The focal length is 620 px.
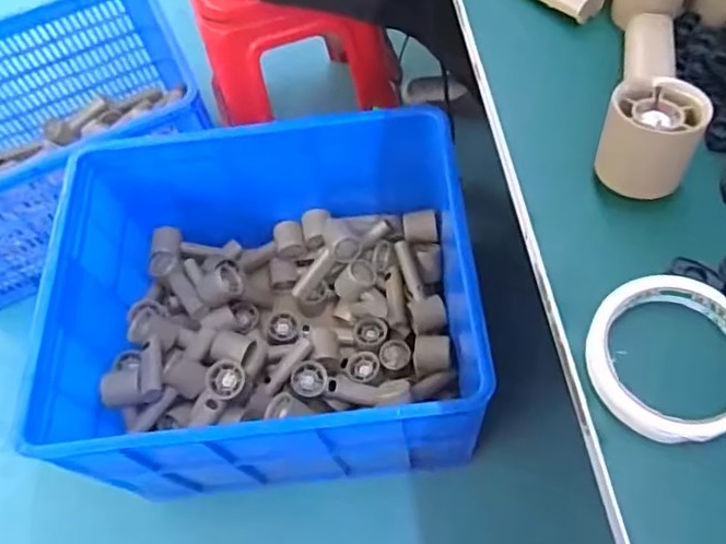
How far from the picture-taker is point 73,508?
1.07m

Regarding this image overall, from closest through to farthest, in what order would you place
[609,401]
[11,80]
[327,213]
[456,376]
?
1. [609,401]
2. [456,376]
3. [327,213]
4. [11,80]

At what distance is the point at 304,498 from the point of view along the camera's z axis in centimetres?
105.9

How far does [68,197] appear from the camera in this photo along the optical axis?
0.92m

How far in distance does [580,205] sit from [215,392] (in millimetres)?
658

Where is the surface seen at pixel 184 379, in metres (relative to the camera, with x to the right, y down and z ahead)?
(-0.276, 0.167, 0.975)

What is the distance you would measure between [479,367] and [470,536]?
352mm

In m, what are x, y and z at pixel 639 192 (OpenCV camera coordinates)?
(0.180, -0.052, 0.396)

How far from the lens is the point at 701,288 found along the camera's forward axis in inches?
13.83

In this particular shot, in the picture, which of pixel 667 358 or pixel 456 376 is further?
pixel 456 376

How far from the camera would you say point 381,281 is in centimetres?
106.3

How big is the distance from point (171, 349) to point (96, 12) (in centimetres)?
69.7

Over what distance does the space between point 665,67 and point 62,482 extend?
1.08 meters

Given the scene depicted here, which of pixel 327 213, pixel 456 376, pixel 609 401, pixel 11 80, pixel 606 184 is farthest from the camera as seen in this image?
pixel 11 80

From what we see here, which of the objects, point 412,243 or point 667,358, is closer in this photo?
point 667,358

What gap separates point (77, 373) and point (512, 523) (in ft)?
2.17

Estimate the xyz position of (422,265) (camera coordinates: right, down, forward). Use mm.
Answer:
(103, -10, 1061)

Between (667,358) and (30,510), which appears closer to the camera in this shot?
(667,358)

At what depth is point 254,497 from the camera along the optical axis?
1.07m

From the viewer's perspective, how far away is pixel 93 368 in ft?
3.05

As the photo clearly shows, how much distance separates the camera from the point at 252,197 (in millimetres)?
1151

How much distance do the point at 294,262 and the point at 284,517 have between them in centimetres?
44.5

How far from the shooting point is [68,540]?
3.506ft
